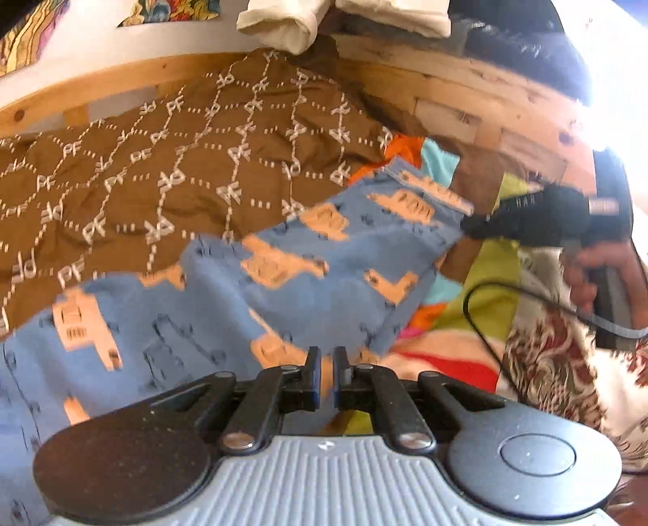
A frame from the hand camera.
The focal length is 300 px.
blue pants visible?
Answer: Yes
Please determine how far apart the spot at [131, 99] and the spot at [550, 425] are. (Unit: inches) Answer in a sentence.
Answer: The spot at [550, 425] lies at a distance from the spot at [131, 99] of about 24.9in.
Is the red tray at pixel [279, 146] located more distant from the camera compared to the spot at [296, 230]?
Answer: I'd need a view that shows the red tray, and this one doesn't.
Find out if the spot at [216, 425] is farther than 1in from the camera
Answer: Yes
